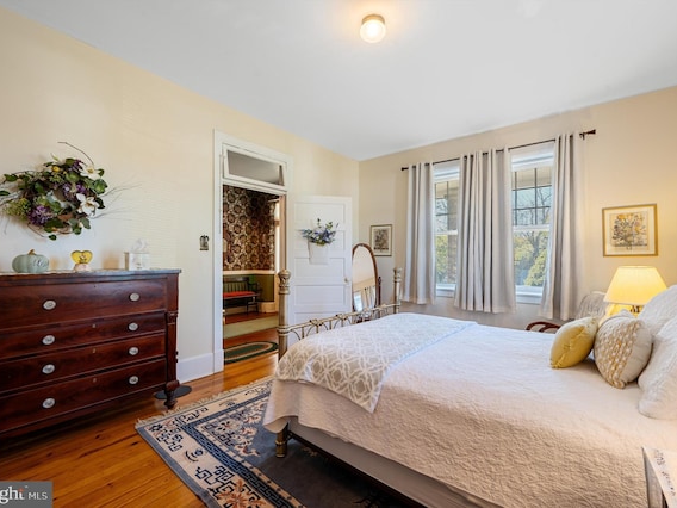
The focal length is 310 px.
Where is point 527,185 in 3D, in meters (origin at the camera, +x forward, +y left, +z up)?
(3.62, -2.28, 0.83)

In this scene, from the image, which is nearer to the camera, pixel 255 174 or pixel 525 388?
pixel 525 388

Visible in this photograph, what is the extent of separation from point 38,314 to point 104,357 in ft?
1.54

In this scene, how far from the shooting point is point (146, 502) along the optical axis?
1552 millimetres

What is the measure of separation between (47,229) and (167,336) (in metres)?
1.10

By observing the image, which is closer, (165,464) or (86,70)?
(165,464)

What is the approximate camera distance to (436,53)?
2.41m

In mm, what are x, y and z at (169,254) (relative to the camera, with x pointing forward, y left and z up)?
(3012, 1596, -6)

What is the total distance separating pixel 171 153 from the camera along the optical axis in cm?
302

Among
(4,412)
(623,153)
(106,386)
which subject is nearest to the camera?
(4,412)

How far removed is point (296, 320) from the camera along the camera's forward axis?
4162mm

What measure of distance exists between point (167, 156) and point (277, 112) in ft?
4.16

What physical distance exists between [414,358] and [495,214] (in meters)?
2.70

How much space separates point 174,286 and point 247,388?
114 centimetres

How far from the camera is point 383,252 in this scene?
15.7 feet

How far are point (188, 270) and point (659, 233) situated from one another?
4.51 meters

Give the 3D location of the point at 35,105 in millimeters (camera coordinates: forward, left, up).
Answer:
(2320, 2174, 1067)

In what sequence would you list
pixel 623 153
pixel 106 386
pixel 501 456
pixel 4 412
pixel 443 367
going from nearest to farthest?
pixel 501 456 → pixel 443 367 → pixel 4 412 → pixel 106 386 → pixel 623 153

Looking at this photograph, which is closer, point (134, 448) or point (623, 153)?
point (134, 448)

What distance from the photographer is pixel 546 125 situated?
3.36 meters

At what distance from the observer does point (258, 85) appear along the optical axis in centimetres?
298

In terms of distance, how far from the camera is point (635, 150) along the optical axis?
286 centimetres

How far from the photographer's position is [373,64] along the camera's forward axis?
259 cm
